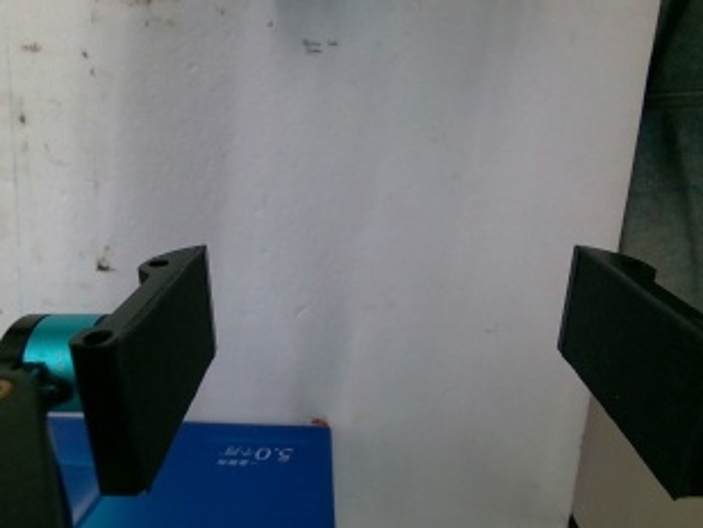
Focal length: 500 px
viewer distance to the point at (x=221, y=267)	242 mm
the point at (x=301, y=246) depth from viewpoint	243 mm
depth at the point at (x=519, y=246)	250 mm
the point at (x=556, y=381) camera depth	266 mm
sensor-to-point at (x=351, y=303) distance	250 mm
